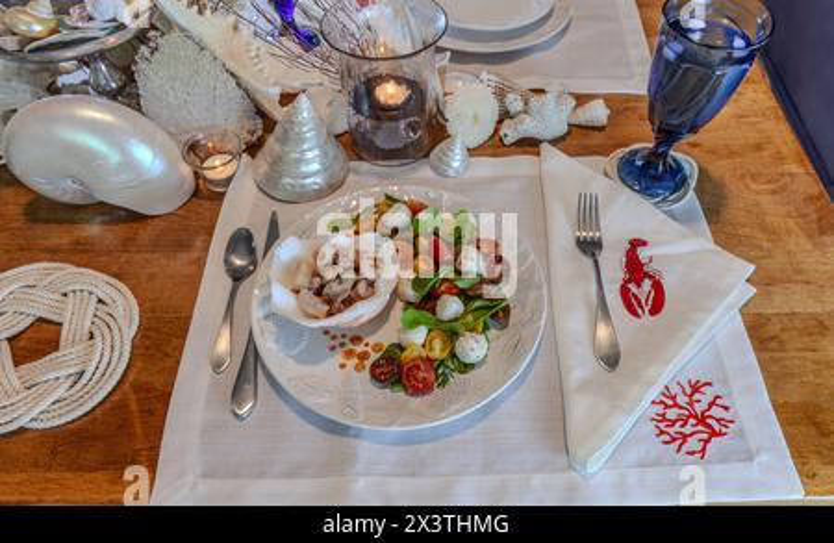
Test: the white dinner plate at (356, 390) width greater than 10 centimeters? Answer in JSON.
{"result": true}

Could you estimate how far the silver spoon is from the camera (cm)? Answer in JSON.
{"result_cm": 86.3}

Give me the longest visible dimension of the white seashell at (306, 252). Report lengths in cm. Answer in JSON.
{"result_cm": 11.6}

How distant is the white seashell at (306, 252) from the silver fork at (593, 251) (cm)? Answer in JSON.
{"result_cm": 28.4}

Next, the distance between the white dinner plate at (356, 390) and the silver knife at (251, 353). Report lengths in cm. Answer in JSON.
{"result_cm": 10.7}

